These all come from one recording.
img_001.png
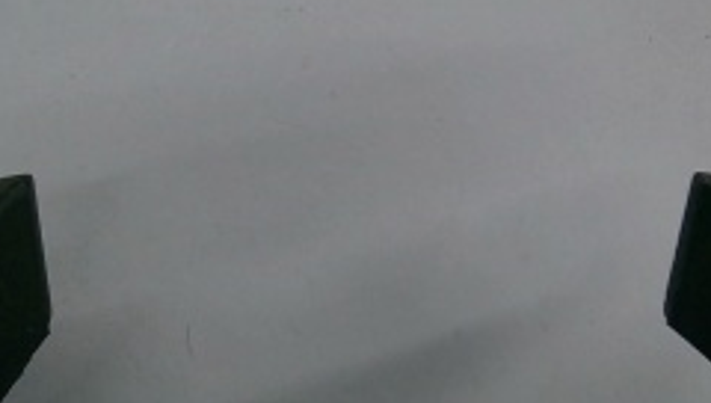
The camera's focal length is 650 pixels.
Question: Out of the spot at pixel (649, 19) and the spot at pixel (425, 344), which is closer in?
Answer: the spot at pixel (425, 344)

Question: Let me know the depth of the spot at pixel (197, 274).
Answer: 0.116 meters

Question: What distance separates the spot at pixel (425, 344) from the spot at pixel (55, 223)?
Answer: 0.072 meters

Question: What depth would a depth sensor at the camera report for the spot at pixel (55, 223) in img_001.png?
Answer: 0.115 meters

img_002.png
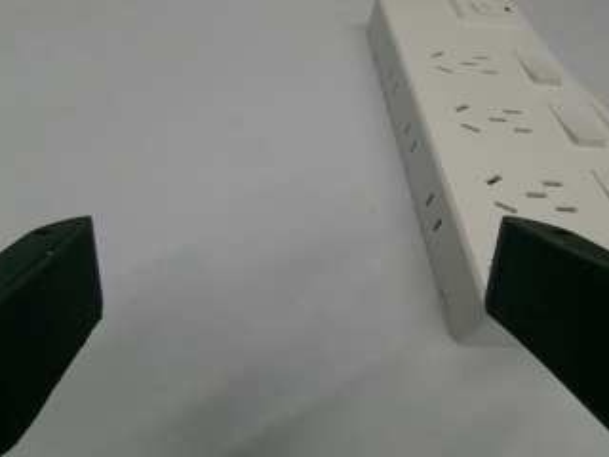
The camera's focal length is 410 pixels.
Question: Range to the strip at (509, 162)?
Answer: 0.174 meters

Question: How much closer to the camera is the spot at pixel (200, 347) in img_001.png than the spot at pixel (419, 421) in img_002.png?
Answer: 0.022 meters

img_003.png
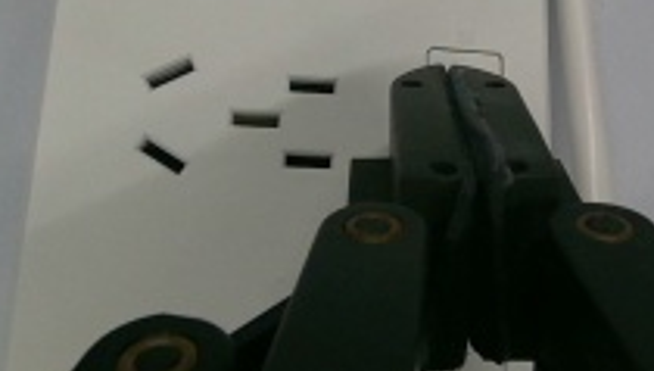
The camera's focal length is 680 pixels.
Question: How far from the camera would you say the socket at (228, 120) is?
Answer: 0.112 meters

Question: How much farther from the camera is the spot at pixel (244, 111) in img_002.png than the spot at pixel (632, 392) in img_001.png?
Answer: 0.087 meters

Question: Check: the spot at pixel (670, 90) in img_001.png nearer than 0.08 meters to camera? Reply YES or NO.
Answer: NO

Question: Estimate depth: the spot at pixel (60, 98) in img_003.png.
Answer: 0.111 meters

